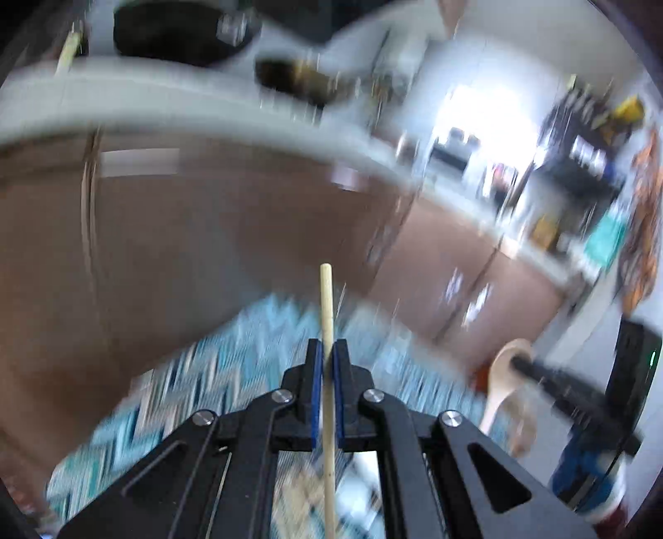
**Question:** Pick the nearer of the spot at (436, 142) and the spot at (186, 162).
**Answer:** the spot at (186, 162)

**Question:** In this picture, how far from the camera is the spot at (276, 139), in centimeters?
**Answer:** 27.3 centimeters

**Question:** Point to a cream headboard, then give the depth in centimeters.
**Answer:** cream headboard not visible

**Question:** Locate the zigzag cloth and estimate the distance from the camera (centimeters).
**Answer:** (232, 360), 34.9 centimeters

